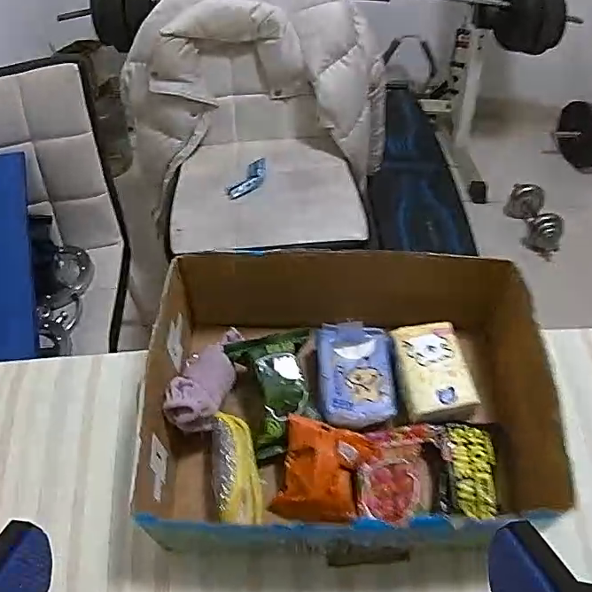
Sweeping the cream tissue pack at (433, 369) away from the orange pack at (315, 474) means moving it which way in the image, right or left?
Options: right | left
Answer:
right
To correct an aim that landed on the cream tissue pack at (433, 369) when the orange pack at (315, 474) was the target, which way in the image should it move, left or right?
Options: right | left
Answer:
left
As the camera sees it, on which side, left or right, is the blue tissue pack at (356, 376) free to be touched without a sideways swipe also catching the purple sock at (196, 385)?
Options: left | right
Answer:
right
